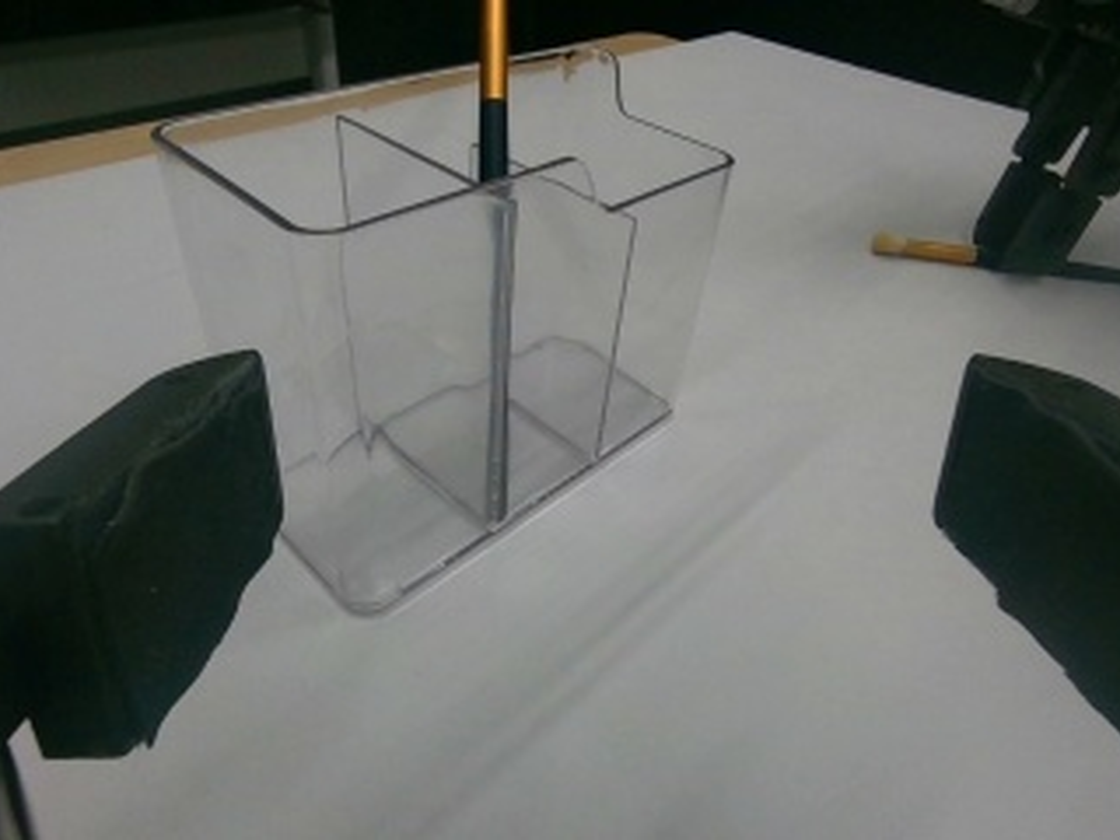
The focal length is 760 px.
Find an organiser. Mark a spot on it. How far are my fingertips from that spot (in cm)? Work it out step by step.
Where the fingertips would meet: at (624, 433), depth ≈ 11.2 cm
Organiser: at (460, 309), depth ≈ 14.9 cm
Forward = object depth - fingertip depth = 14.9 - 11.2 = 3.7 cm
Right of the fingertips ≈ -2.9 cm
Down from the fingertips ≈ -2.4 cm
Straight-line distance = √(forward² + right² + down²) = √(3.7² + (-2.9)² + (-2.4)²) = 5.3 cm
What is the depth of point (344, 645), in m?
0.177
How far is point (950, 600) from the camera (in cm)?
20.1
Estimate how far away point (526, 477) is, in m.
0.203
